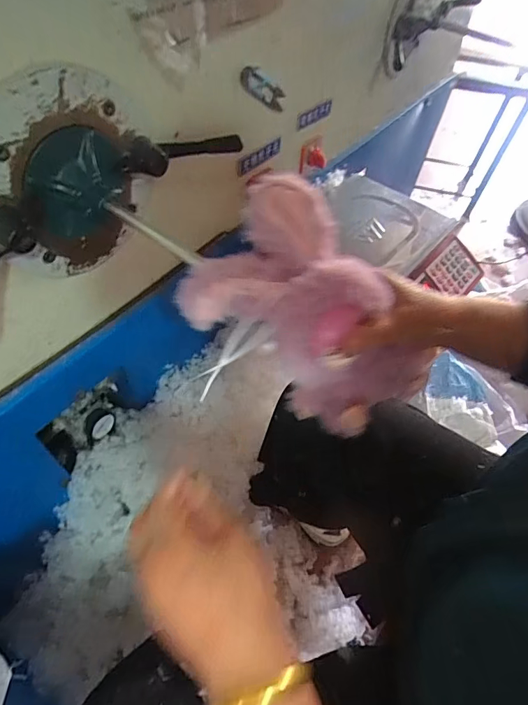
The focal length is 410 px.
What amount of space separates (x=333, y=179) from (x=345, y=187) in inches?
1.24

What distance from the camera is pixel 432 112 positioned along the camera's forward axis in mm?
1169

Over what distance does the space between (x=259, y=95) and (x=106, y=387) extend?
20.62 inches

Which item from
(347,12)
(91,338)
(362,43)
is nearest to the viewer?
(91,338)

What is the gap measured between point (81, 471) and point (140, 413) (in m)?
0.128

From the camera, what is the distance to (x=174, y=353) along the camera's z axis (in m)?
0.695

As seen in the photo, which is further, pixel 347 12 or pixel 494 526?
pixel 347 12

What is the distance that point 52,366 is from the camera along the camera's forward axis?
510mm

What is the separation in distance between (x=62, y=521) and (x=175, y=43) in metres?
0.682

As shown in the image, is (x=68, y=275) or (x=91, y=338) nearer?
(x=68, y=275)

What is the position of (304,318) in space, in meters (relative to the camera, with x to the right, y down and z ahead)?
(0.030, -0.025, 0.304)

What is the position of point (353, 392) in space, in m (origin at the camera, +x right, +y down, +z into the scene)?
(0.079, 0.035, 0.362)

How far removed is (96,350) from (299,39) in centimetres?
48.9

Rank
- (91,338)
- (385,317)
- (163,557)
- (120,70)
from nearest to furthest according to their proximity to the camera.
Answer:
(163,557), (385,317), (120,70), (91,338)

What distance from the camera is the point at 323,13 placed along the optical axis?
54.3 centimetres

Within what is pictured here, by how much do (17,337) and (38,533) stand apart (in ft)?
1.288

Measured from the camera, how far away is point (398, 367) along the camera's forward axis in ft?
1.165

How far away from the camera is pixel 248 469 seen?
2.180 feet

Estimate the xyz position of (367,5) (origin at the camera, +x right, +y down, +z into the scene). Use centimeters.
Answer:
(16.7, -56.2, 67.0)

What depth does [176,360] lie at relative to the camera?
71.0cm

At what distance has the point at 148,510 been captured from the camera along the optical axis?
289 millimetres

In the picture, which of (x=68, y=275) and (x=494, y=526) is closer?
(x=494, y=526)

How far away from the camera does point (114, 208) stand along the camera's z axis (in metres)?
0.387
